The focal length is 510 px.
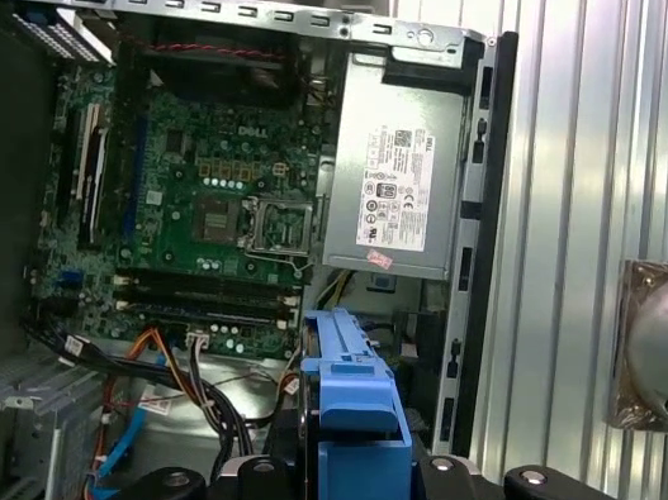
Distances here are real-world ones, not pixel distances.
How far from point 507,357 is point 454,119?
265mm

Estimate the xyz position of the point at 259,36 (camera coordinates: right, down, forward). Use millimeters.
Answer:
(-46, -133, 306)

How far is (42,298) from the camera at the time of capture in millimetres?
435

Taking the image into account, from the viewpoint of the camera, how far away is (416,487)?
0.12 meters

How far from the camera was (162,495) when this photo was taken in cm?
10.0

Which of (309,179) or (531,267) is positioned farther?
(531,267)

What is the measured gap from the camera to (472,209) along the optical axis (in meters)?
0.31

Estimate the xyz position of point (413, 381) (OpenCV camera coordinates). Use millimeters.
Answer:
(68, 112, 434)

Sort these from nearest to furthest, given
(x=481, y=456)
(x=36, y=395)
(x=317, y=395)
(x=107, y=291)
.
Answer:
(x=317, y=395) < (x=36, y=395) < (x=107, y=291) < (x=481, y=456)

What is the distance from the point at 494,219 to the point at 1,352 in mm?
392

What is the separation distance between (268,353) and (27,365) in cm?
19.8

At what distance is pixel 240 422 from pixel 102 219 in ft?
0.63

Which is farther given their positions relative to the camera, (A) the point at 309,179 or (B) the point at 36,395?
(A) the point at 309,179

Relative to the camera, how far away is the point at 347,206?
31.4 cm

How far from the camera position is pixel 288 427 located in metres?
0.14

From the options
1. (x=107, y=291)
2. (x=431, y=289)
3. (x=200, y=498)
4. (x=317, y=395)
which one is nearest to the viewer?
(x=200, y=498)

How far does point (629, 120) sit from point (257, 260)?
0.38 m

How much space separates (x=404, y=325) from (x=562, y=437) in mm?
189

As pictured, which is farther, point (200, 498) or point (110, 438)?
point (110, 438)

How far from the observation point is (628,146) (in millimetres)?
493

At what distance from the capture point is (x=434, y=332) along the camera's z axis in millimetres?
318

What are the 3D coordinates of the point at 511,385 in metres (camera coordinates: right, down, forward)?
(0.168, 0.129, 0.487)

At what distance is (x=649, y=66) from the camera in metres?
0.49
